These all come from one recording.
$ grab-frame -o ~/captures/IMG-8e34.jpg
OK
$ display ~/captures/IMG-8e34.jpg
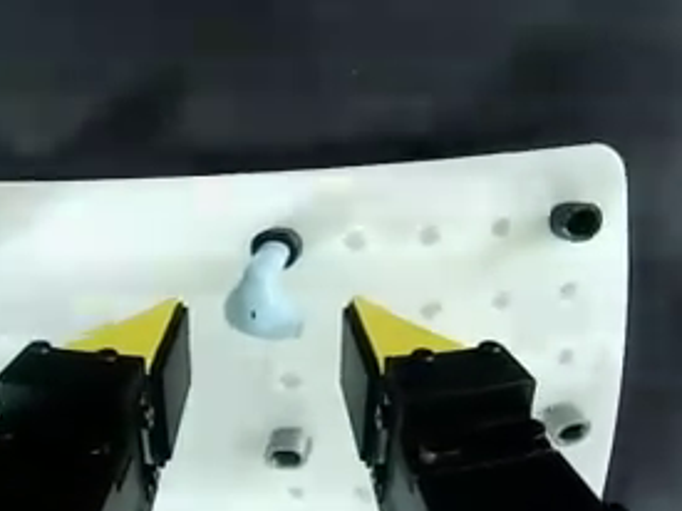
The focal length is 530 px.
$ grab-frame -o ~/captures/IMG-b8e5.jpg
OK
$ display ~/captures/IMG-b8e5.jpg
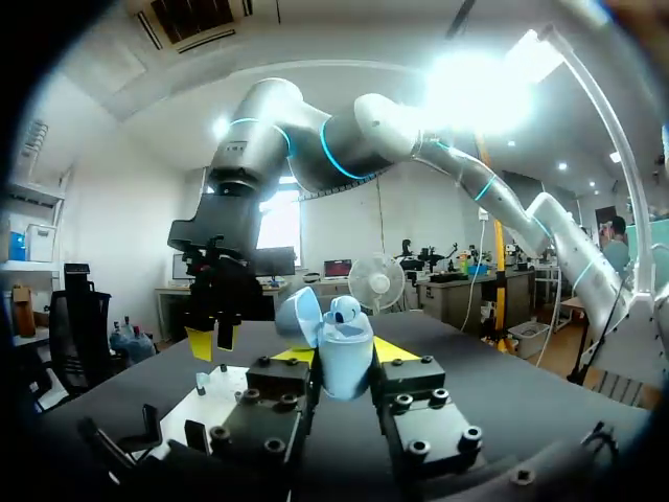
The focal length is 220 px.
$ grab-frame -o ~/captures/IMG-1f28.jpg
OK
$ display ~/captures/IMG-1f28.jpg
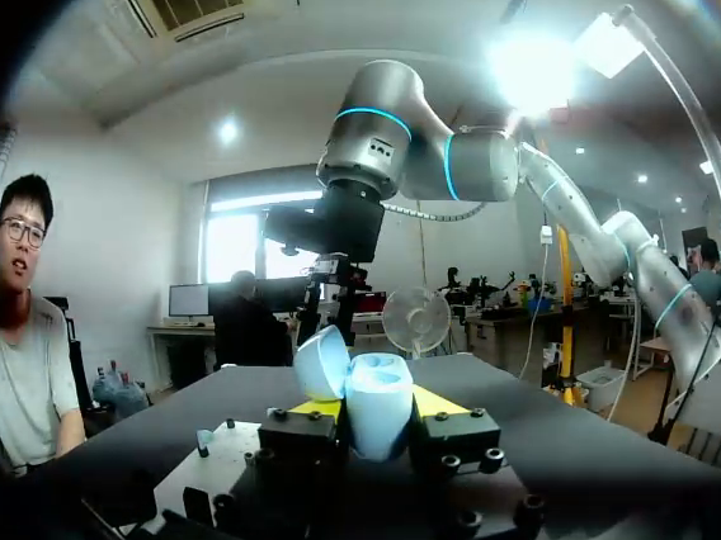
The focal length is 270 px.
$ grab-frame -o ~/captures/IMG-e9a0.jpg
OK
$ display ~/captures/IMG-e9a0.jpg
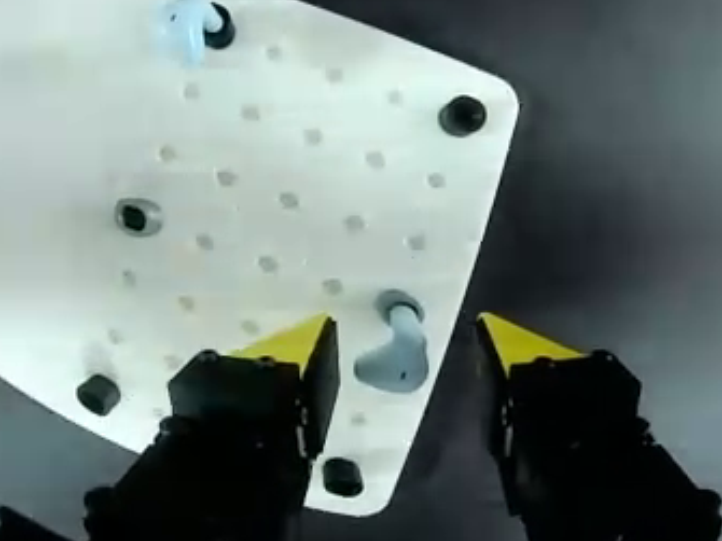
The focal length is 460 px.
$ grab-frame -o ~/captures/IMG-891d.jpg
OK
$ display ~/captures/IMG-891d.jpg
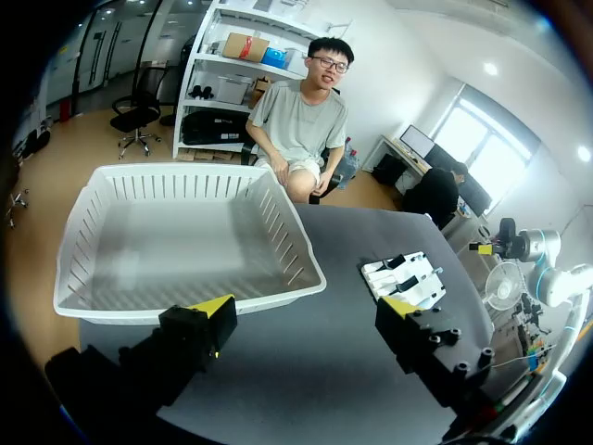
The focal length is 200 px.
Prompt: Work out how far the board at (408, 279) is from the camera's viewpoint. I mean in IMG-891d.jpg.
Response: Approximately 0.376 m.

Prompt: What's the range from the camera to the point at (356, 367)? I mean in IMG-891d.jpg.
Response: The point at (356, 367) sits about 0.230 m away.

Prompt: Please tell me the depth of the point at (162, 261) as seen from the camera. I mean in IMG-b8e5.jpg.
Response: About 2.133 m from the camera.

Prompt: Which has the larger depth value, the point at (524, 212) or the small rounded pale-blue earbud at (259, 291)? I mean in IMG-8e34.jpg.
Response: The point at (524, 212) is the more distant one.

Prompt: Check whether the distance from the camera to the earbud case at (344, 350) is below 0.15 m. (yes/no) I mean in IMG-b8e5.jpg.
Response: yes

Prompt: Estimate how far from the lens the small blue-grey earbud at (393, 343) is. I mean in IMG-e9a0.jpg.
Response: 0.113 m from the camera.

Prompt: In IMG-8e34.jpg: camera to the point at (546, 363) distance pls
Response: Roughly 0.144 m.

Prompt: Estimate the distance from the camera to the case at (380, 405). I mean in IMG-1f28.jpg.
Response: Its depth is about 0.096 m.

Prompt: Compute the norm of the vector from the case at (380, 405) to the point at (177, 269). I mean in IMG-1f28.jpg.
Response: roughly 3.367 m

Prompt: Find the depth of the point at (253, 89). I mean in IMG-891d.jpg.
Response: 1.278 m.

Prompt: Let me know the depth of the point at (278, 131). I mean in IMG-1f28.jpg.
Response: Maybe 2.242 m.

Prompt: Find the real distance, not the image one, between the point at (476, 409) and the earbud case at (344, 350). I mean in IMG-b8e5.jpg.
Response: ~0.204 m

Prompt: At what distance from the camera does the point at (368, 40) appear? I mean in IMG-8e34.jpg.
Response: Looks like 0.140 m.

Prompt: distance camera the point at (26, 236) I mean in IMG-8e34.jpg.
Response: Looks like 0.149 m.

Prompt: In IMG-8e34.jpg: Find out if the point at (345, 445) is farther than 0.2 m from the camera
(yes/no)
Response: no

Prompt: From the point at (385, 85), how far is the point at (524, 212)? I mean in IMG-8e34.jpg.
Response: 0.053 m or so.

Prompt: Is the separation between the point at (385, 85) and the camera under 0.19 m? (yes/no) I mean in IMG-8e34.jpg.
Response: yes

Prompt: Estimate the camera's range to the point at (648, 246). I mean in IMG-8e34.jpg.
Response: Depth: 0.143 m.

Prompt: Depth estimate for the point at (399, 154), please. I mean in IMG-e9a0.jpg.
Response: About 0.133 m from the camera.

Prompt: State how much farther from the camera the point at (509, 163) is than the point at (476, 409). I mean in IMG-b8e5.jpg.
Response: Around 2.545 m, I think.

